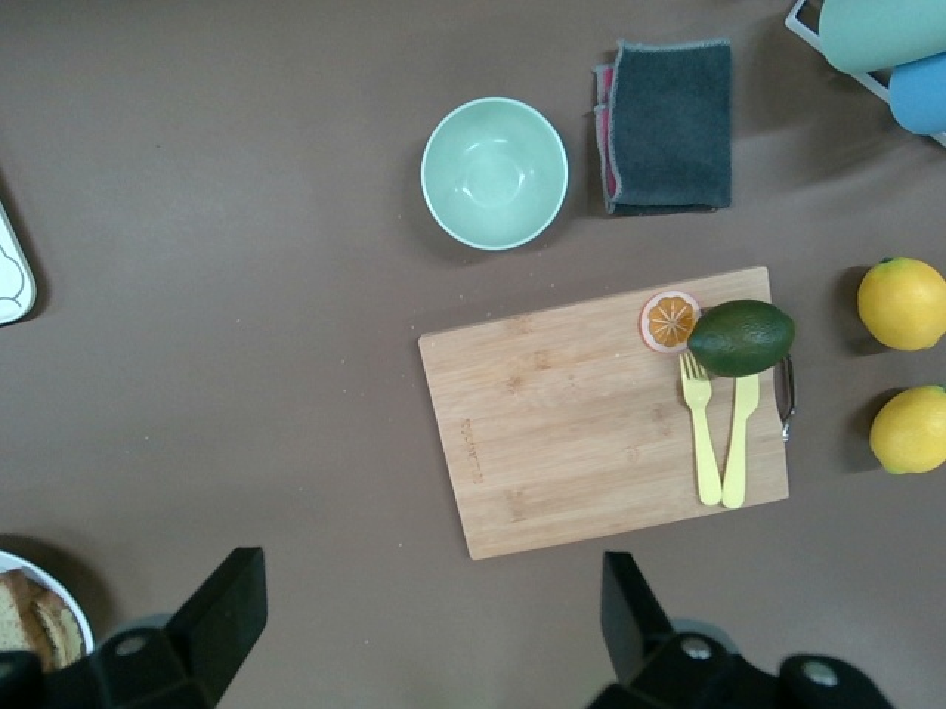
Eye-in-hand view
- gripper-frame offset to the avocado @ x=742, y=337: Right 23.7 centimeters; up 3.9 centimeters; forward 31.8 centimeters.
